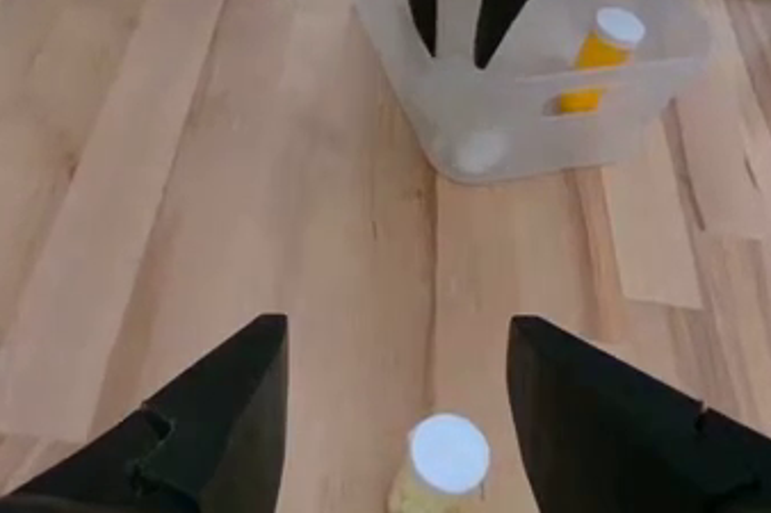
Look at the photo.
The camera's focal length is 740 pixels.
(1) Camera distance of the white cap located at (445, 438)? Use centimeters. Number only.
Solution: 24.3
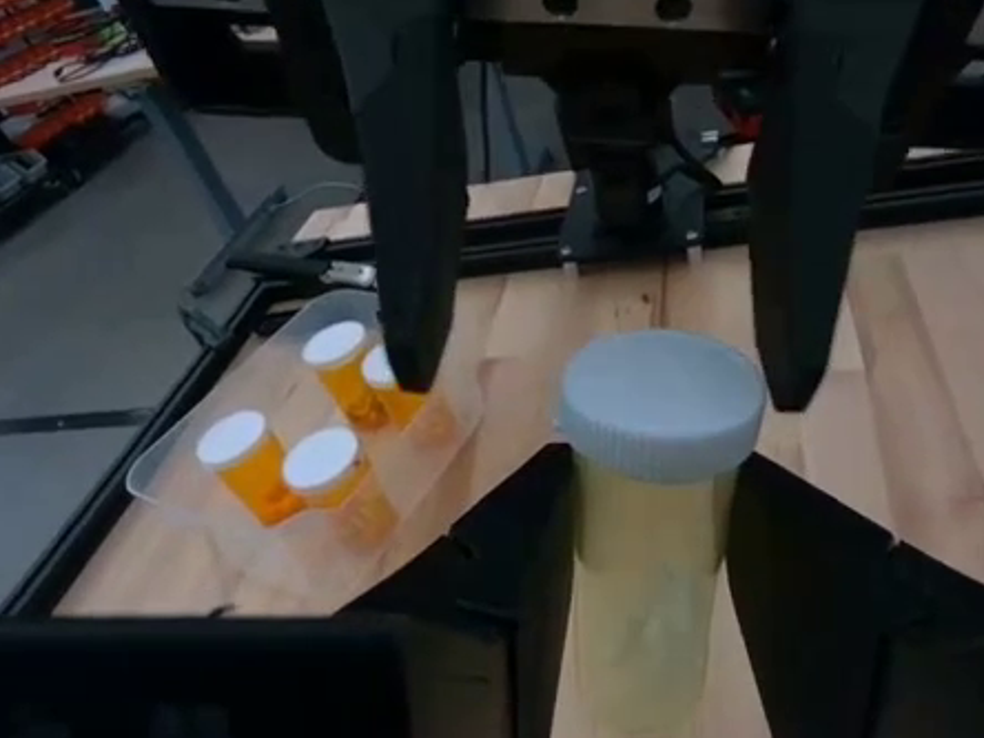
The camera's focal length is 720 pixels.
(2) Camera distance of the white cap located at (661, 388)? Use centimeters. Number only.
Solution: 9.2
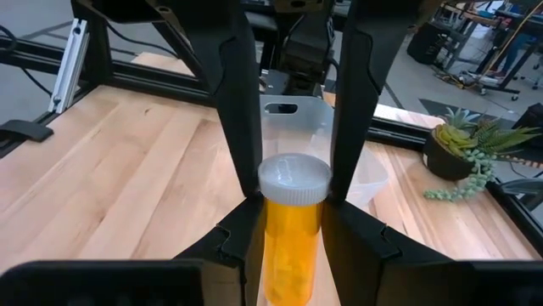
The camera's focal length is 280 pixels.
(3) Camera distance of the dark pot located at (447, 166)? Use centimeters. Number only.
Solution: 46.1
